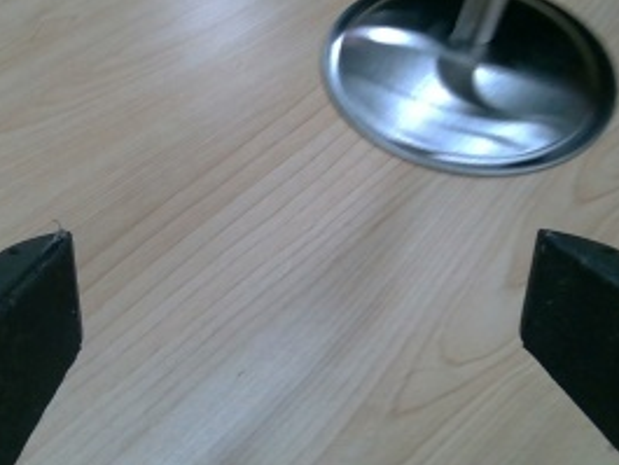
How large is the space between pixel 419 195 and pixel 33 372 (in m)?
0.188

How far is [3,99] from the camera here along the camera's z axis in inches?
10.10

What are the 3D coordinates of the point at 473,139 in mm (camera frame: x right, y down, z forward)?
(75, -44, 247)

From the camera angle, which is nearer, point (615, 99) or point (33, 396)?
point (33, 396)

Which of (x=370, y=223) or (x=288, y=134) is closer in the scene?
(x=370, y=223)

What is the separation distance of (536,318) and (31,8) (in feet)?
1.096

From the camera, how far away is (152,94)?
262 mm

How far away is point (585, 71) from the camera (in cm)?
27.1

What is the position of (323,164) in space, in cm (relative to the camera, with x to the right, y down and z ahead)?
(0.6, -3.2, 24.2)

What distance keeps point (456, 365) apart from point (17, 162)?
0.721 ft

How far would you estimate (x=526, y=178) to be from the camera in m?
0.241

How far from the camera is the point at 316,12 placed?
29.9 cm

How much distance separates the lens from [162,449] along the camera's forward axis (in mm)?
175

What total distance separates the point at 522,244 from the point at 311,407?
11.2cm

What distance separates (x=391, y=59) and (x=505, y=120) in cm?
6.6

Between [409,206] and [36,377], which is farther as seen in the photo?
[409,206]

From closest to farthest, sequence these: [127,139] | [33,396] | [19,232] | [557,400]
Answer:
[33,396]
[557,400]
[19,232]
[127,139]

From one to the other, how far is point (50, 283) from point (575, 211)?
22.0 cm

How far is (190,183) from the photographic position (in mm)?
234

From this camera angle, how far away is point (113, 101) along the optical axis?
25.8 cm

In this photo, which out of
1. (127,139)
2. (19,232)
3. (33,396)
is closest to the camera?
(33,396)

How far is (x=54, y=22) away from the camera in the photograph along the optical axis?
0.291 meters

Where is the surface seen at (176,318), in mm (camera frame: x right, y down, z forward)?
(-54, 35, 200)
